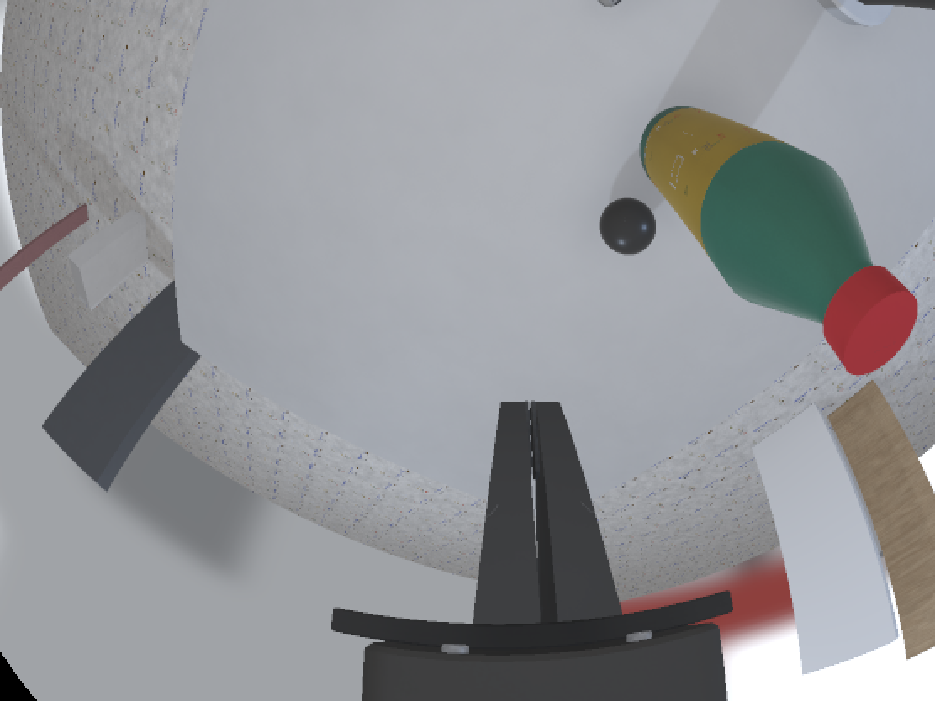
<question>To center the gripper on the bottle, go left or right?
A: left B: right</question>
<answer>B</answer>
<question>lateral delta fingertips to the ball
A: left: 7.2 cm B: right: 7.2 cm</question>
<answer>B</answer>
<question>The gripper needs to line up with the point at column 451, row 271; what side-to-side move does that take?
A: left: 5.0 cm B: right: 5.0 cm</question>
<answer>A</answer>
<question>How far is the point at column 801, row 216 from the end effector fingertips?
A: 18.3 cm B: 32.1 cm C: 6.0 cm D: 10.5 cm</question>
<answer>D</answer>
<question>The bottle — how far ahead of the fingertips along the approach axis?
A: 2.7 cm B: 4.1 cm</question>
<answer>A</answer>
